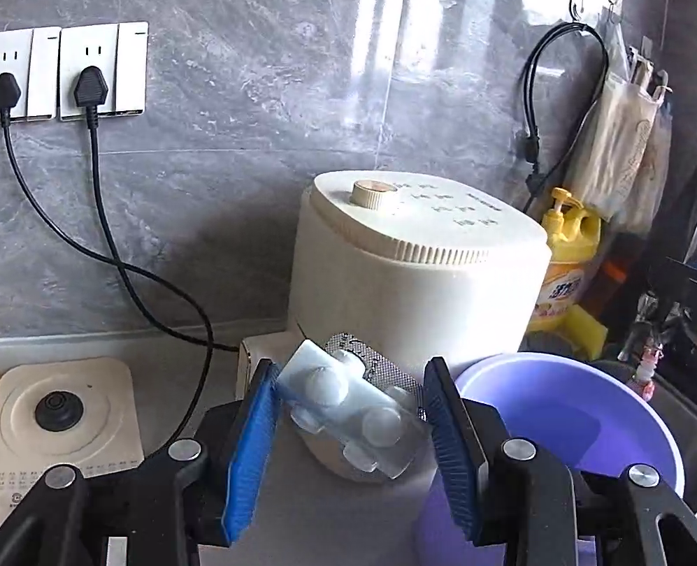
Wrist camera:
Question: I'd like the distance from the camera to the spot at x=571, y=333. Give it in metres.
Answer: 0.650 m

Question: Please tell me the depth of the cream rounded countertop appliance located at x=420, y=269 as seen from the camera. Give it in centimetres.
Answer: 27.0 cm

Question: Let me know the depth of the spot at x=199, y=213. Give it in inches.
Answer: 16.6 in

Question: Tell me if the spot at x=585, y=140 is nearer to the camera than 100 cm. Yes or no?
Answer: yes

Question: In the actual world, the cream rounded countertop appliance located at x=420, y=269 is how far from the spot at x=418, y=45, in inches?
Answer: 11.7 in

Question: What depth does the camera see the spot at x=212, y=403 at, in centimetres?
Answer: 43.7 cm

